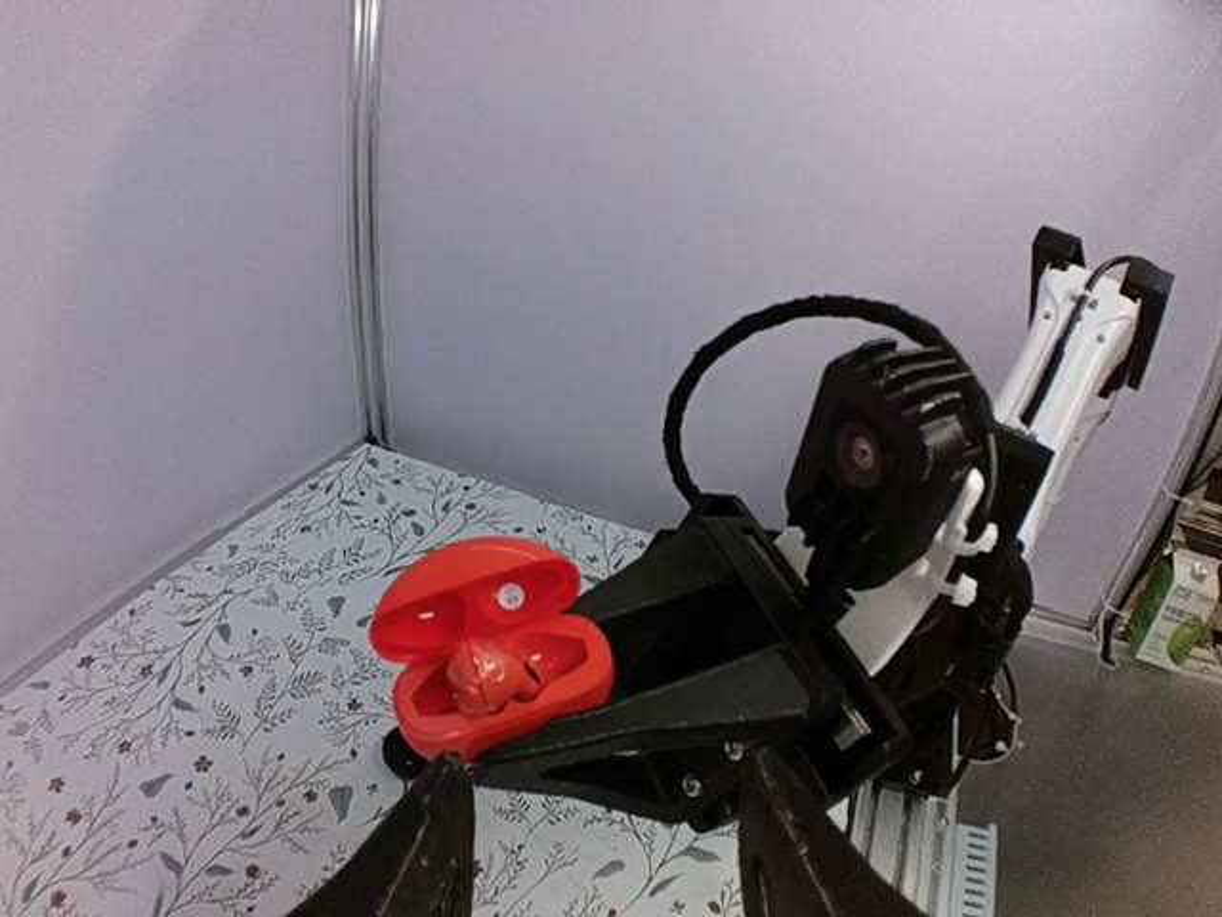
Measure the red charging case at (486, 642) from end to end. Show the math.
Physical size ≈ 4.3 cm
Endpoints: (447, 547), (524, 734)
Size in pixels = √((524 - 447)² + (734 - 547)²) = 202 px
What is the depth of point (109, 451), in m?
0.53
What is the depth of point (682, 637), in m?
0.18
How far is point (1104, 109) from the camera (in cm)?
43.2
